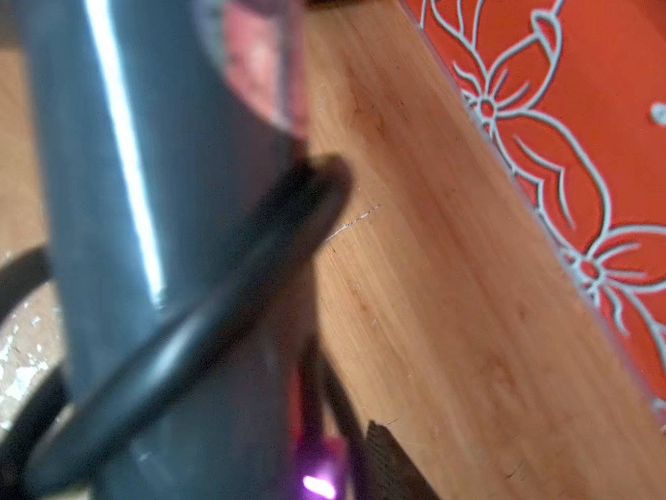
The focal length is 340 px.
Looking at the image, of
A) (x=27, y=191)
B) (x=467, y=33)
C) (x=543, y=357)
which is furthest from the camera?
(x=467, y=33)

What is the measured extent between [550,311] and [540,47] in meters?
0.284

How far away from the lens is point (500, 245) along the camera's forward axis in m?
0.441

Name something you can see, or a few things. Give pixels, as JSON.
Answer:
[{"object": "grey hair dryer", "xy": [100, 165]}, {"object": "cord", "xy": [207, 318]}]

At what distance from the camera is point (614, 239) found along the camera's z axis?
44.4 cm

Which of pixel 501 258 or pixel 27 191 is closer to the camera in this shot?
pixel 27 191

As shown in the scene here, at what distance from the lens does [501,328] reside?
1.329ft

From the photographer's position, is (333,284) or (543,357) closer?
(333,284)

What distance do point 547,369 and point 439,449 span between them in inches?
6.21

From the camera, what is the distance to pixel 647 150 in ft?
1.296

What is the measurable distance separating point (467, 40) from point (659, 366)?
437 mm

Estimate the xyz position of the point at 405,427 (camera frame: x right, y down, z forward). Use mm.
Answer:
(65, 155, 333)

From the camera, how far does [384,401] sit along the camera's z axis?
13.14 inches

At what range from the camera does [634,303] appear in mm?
451

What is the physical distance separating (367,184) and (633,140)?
269mm

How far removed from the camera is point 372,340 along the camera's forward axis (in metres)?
0.349

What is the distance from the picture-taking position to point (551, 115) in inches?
17.79

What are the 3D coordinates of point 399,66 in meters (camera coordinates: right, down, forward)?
(0.085, -0.231, 0.481)
